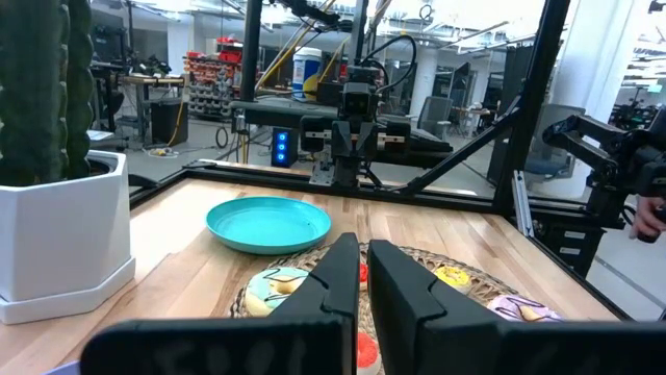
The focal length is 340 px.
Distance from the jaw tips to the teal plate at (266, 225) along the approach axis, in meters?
0.331 meters
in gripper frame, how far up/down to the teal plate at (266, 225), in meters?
down 0.153 meters
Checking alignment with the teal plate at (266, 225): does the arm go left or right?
left
